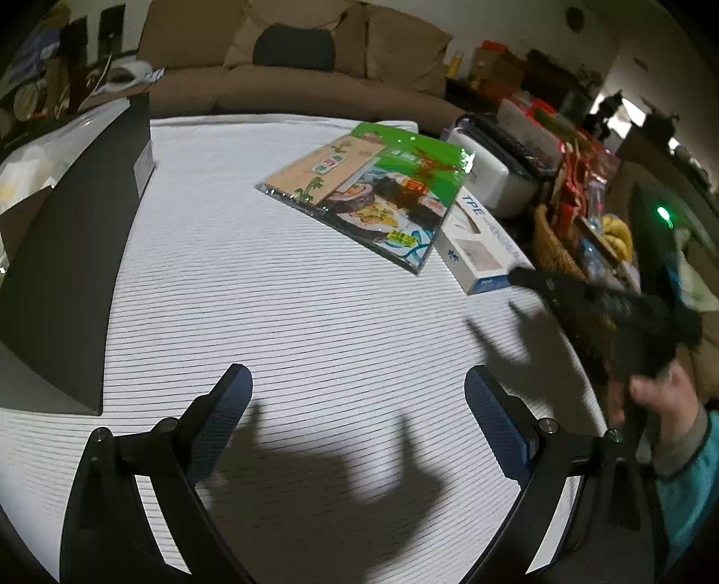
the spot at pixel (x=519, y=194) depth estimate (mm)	392
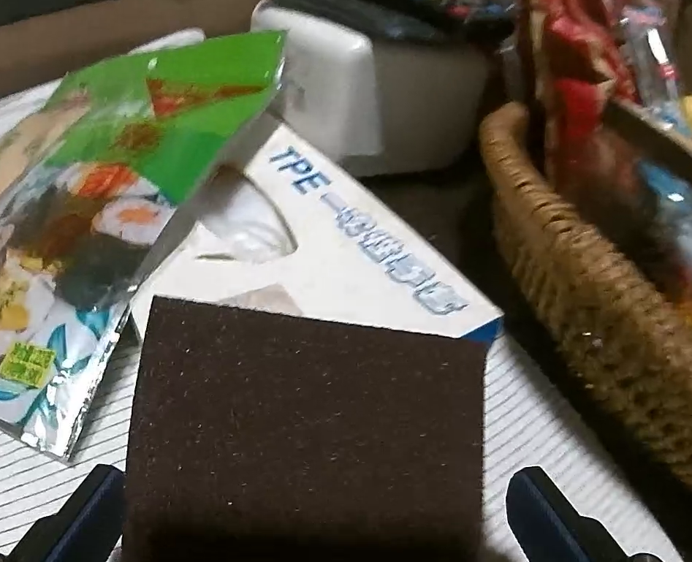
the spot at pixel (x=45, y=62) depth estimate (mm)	662
